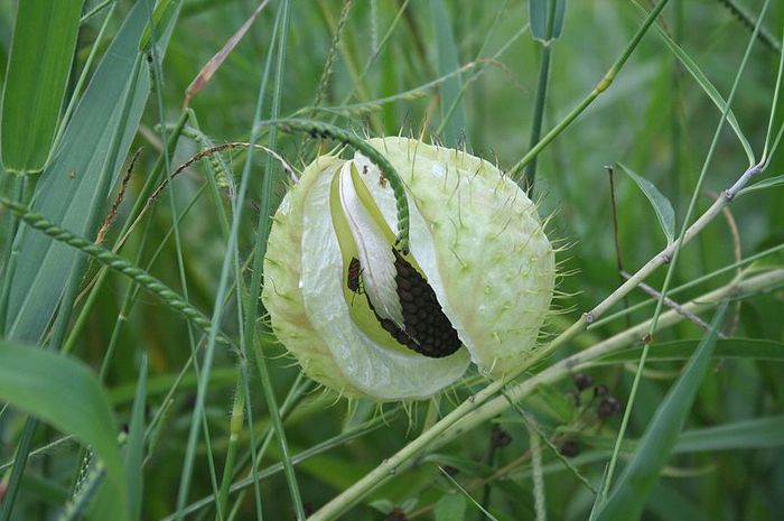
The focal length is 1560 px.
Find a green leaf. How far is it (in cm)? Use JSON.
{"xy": [707, 90], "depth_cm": 36.1}
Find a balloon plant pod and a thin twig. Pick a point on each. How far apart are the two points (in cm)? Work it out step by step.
Balloon plant pod: pixel (412, 284), depth ≈ 34.5 cm
Thin twig: pixel (672, 305), depth ≈ 37.0 cm
Difference across the image ≈ 6.2 cm
Depth difference = 37.0 − 34.5 = 2.5 cm
Straight-line distance = √(difference across the image² + depth difference²) = √(6.2² + 2.5²) = 6.7 cm
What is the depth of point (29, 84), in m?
0.333
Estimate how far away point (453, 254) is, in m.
0.321
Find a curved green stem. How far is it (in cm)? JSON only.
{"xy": [366, 152], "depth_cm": 29.3}
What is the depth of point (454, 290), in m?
0.323
